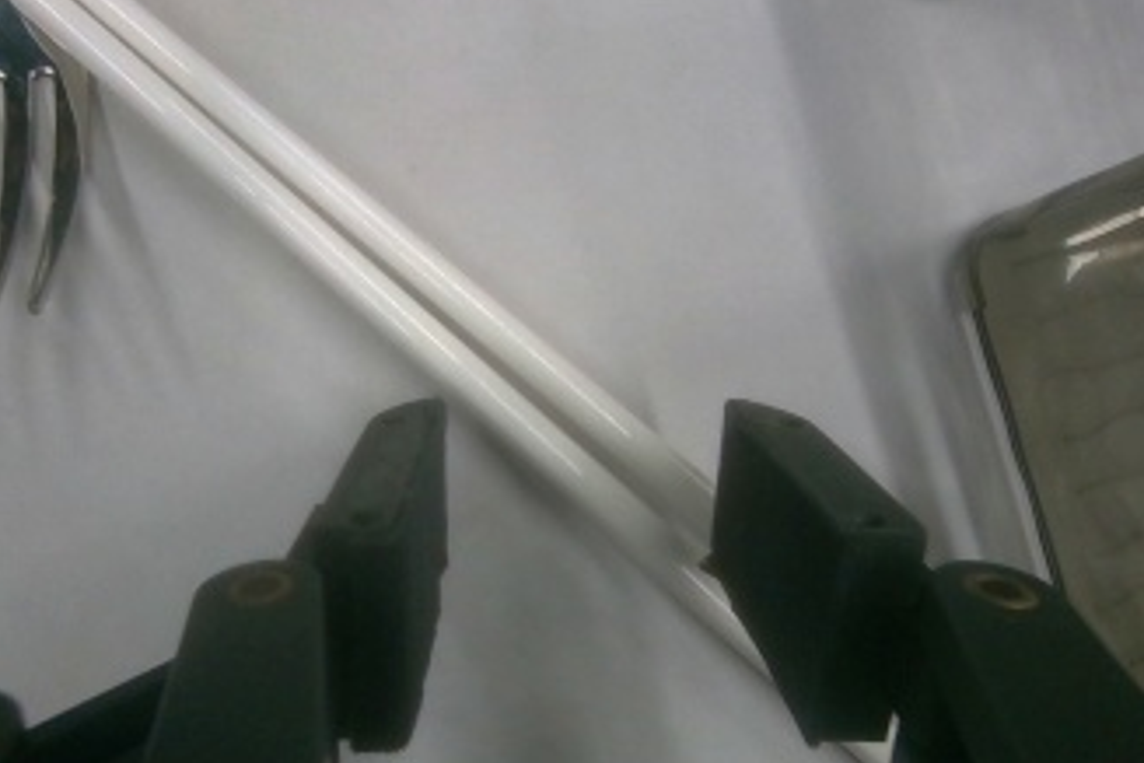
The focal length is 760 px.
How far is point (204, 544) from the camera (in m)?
0.107
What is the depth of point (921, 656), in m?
0.065
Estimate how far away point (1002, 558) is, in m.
0.130
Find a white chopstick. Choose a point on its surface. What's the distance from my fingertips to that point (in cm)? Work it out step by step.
Where the fingertips would meet: at (573, 451), depth ≈ 11.2 cm
White chopstick: at (655, 470), depth ≈ 12.0 cm
Forward = object depth - fingertip depth = 12.0 - 11.2 = 0.8 cm
Right of the fingertips ≈ 1.4 cm
Down from the fingertips ≈ 0.3 cm
Total distance = √(forward² + right² + down²) = √(0.8² + 1.4² + 0.3²) = 1.6 cm
